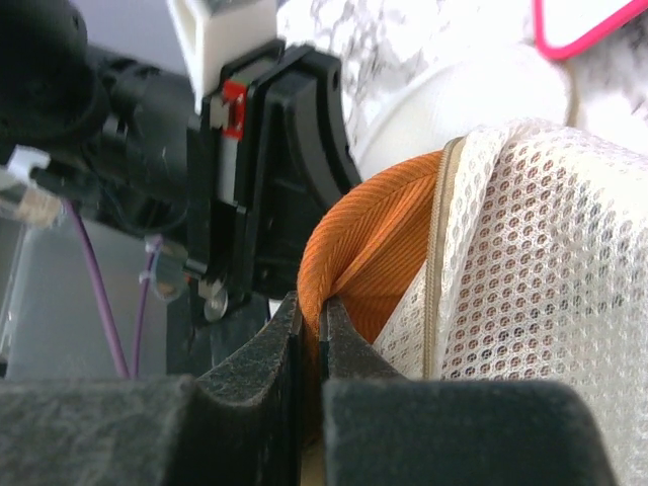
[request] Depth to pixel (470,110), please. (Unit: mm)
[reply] about 287 millimetres
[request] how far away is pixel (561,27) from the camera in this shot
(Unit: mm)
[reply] about 233 millimetres
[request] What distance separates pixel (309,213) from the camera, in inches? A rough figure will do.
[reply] about 7 inches
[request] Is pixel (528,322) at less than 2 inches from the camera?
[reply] no
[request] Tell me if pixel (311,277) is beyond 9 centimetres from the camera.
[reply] yes
